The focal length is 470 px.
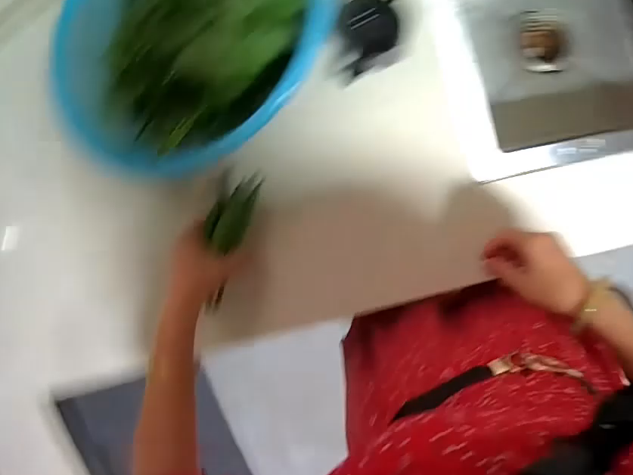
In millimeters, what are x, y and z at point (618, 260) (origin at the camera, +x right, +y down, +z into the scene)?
(921, 53, 1217)

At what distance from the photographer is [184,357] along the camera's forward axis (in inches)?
17.05

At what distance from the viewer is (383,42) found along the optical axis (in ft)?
1.515

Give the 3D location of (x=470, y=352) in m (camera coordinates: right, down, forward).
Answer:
(0.155, 0.117, 0.447)

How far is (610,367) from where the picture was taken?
30.8cm

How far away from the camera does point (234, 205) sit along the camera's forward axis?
50.4 centimetres

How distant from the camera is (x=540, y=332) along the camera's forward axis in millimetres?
465

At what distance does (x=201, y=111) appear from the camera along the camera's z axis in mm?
487

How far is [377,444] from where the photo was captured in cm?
24.3

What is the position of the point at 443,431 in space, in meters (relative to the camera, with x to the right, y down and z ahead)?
(0.068, 0.107, 0.236)

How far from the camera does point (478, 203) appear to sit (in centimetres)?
51.1

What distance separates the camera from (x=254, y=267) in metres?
0.557
